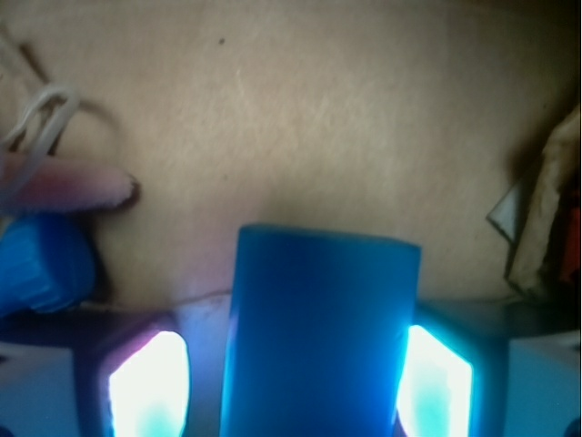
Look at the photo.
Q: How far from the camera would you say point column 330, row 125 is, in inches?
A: 2.5 inches
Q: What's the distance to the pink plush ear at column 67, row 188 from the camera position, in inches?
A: 2.1 inches
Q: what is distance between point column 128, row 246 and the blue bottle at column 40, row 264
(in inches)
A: 0.7 inches
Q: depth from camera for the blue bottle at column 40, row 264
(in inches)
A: 2.1 inches
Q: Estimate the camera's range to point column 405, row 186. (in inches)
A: 2.6 inches
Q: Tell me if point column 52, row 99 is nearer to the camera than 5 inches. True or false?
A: true
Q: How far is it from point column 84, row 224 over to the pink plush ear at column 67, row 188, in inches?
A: 0.6 inches
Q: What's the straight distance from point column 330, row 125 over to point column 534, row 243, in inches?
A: 2.0 inches
